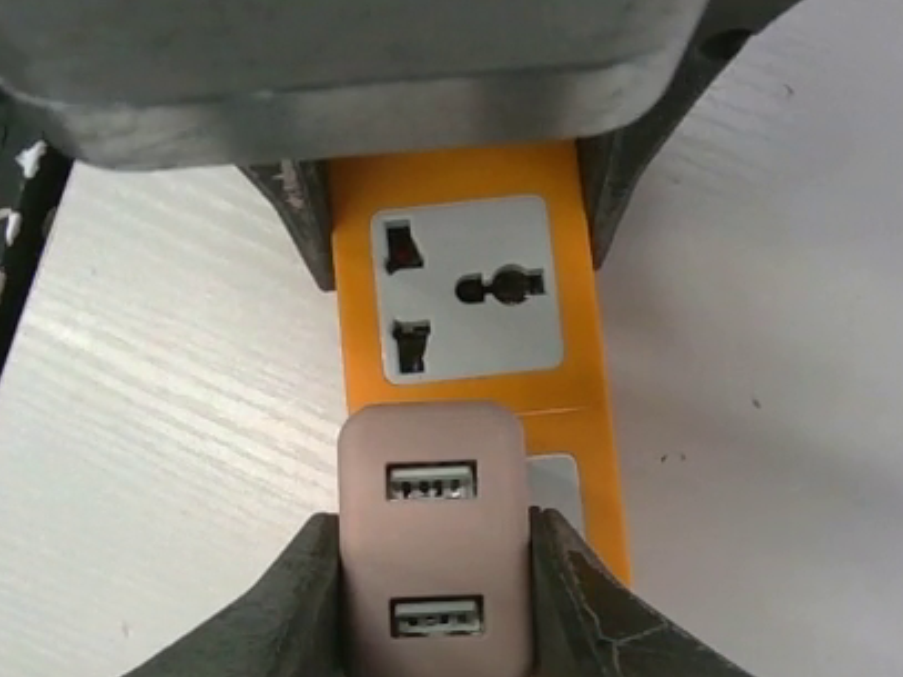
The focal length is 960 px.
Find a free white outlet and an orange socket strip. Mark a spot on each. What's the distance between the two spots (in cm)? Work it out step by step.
Free white outlet: pixel (462, 254), depth ≈ 18.2 cm
Orange socket strip: pixel (378, 183), depth ≈ 18.4 cm
Gap in the image plane ≈ 2.1 cm
Depth gap = 18.4 - 18.2 = 0.2 cm
Distance = √(gap in the image plane² + depth gap²) = √(2.1² + 0.2²) = 2.1 cm
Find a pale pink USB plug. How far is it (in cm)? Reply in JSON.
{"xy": [435, 482], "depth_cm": 12.9}
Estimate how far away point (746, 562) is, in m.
0.223
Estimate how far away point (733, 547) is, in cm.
22.3
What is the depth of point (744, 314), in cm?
21.9
